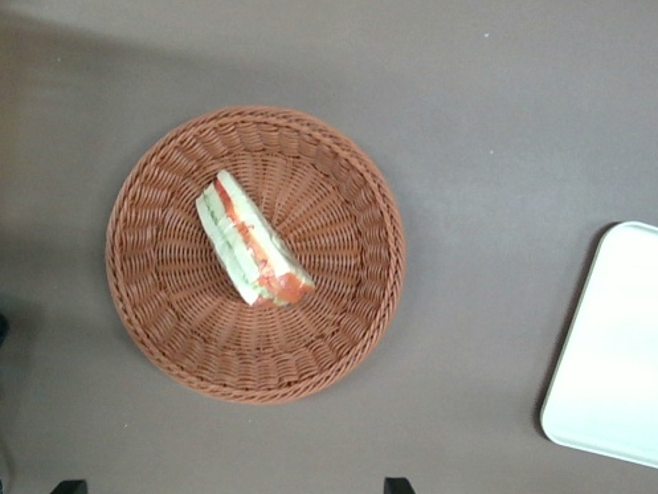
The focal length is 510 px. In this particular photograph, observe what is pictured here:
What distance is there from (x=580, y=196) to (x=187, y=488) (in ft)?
1.82

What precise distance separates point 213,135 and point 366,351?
0.862ft

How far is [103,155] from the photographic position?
1.780ft

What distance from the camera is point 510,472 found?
0.60 meters

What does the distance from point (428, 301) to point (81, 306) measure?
385 mm

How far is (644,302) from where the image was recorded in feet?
1.94

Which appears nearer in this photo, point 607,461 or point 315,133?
point 315,133

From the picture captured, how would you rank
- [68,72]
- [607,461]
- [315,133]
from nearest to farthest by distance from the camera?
1. [315,133]
2. [68,72]
3. [607,461]

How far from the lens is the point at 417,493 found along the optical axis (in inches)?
23.28

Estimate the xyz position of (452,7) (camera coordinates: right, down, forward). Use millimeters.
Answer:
(129, -252, 560)

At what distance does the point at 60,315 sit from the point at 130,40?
0.999ft

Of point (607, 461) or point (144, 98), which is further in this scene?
point (607, 461)

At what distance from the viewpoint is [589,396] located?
59.5 cm

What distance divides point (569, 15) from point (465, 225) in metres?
0.25

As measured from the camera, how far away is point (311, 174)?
1.781 feet

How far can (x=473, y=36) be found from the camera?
1.849 feet

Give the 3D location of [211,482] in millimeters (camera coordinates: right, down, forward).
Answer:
(-137, 273, 573)

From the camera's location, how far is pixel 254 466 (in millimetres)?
576

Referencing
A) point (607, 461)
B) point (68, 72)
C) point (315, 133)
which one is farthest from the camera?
point (607, 461)

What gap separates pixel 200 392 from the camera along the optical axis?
51.6 cm

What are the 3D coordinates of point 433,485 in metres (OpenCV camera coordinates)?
(0.123, 0.280, 0.592)

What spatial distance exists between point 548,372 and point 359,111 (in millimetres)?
365

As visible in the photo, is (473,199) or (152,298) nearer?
(152,298)
